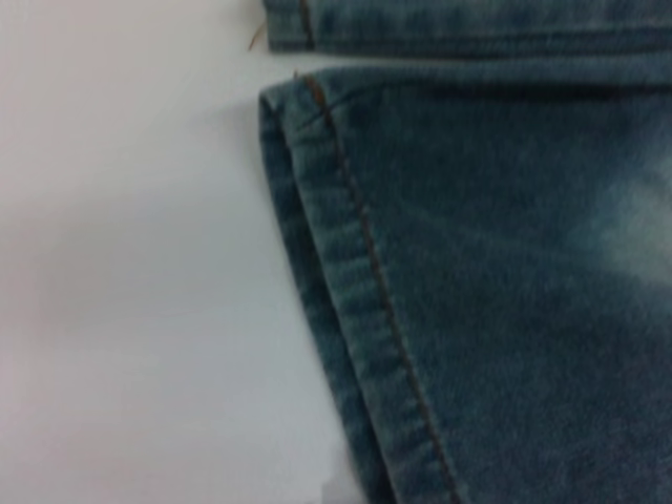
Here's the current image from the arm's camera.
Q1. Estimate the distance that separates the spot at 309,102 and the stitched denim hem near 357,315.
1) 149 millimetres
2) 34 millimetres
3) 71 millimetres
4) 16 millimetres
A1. 3

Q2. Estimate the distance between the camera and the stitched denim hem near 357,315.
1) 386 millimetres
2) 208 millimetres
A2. 2

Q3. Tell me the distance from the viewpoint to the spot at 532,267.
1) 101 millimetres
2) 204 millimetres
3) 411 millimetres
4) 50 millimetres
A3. 2

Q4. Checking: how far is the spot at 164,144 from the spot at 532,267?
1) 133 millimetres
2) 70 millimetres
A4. 1

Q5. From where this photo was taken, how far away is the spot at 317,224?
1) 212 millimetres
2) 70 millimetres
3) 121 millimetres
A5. 1

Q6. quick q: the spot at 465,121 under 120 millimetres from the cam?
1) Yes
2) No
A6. 2

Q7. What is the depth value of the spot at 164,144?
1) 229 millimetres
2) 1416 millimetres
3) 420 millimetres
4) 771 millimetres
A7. 1

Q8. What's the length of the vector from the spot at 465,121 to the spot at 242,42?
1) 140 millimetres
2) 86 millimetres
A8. 2

